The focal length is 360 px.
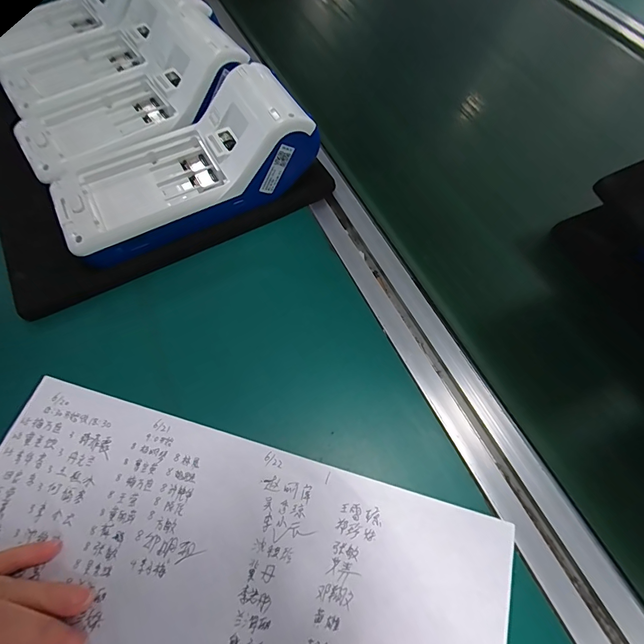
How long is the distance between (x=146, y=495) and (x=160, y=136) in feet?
0.851

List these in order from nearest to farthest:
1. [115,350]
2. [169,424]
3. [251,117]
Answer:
[169,424]
[251,117]
[115,350]

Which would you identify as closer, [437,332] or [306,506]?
[306,506]

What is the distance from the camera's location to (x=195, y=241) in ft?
0.911

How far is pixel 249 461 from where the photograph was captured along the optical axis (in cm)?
21.5

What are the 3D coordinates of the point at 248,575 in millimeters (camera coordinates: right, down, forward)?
(-38, 132, 190)

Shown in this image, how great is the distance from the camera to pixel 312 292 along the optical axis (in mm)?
365

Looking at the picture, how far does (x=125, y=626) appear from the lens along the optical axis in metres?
0.181

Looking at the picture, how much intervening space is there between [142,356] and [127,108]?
22.0 cm

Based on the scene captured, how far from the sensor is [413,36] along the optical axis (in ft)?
2.210

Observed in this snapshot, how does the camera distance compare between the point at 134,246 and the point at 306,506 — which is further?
the point at 134,246

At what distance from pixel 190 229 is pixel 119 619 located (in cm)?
23.5

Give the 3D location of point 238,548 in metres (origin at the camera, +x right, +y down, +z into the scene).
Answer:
(-0.045, 0.122, 0.195)

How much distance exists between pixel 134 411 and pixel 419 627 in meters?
0.197

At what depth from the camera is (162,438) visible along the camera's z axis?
0.722 ft

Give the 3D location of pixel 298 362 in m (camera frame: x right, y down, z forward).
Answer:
(-0.027, 0.047, 0.426)

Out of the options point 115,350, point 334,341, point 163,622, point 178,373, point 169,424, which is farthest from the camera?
point 334,341

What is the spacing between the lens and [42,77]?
0.363 m

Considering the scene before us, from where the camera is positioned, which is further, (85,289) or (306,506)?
(85,289)

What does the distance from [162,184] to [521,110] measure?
101.3 cm

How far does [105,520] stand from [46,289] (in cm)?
16.0

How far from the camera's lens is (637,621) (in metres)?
0.185

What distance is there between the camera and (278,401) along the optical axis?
44.2 centimetres
